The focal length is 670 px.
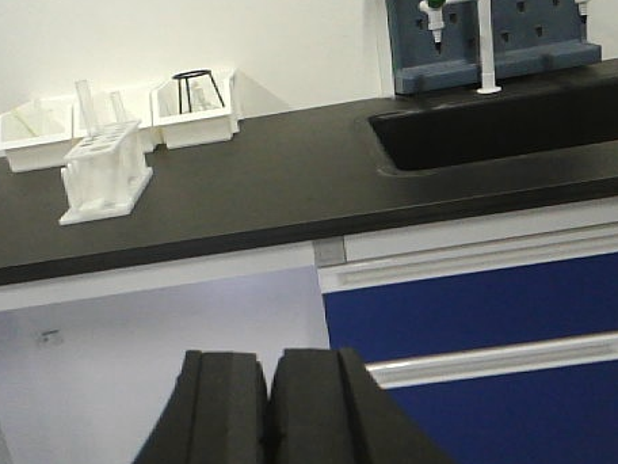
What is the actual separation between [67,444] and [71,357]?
202mm

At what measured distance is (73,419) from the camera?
132.4 centimetres

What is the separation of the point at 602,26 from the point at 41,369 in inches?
53.63

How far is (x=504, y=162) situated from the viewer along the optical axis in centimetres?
90.6

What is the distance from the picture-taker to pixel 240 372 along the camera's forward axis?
108 mm

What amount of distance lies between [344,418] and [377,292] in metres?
0.760

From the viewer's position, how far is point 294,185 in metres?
0.949

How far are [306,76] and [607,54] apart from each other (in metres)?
0.652

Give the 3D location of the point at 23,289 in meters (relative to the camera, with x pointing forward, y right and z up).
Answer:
(0.820, -0.355, -0.072)

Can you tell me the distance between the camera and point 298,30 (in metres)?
1.454

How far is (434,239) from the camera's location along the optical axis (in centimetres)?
82.3

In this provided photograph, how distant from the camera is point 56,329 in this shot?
1256 mm

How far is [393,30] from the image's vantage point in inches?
56.42

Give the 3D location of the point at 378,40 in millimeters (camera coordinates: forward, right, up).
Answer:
(1468, 151, 418)

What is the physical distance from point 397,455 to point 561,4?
1523 millimetres

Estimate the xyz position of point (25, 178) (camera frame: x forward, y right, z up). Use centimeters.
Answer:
(125.3, -54.2, 10.2)

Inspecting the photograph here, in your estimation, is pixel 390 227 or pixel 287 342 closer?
pixel 390 227

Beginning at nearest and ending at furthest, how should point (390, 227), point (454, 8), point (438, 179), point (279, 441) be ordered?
point (279, 441) < point (390, 227) < point (438, 179) < point (454, 8)

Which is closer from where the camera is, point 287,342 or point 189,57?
point 287,342

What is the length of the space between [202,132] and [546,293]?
723mm

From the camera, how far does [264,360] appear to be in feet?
4.265

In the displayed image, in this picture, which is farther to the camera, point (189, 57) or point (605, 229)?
point (189, 57)

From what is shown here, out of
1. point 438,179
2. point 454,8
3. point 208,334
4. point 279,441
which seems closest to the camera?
point 279,441
